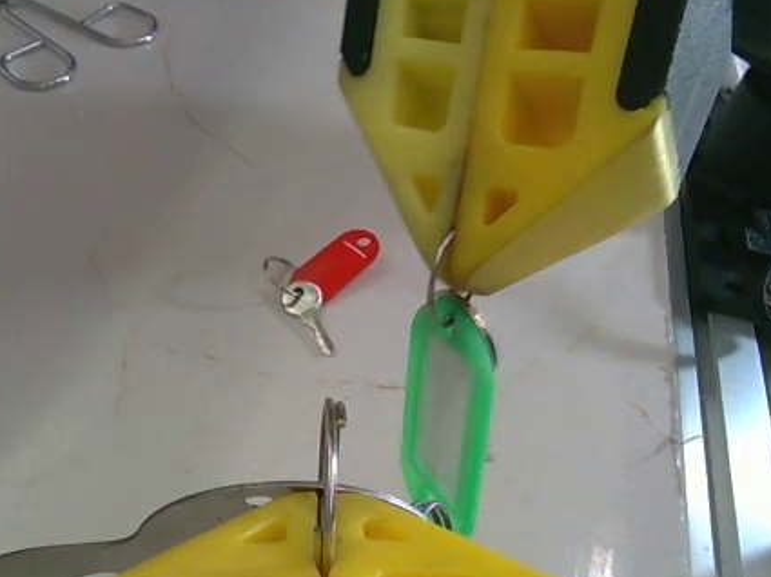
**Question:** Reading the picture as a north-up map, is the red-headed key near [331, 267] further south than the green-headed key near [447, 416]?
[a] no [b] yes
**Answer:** [a] no

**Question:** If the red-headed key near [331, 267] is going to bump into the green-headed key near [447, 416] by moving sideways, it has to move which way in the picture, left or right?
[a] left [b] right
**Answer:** [b] right

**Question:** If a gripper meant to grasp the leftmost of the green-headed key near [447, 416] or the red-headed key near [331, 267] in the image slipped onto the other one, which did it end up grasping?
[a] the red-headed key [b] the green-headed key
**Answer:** [b] the green-headed key

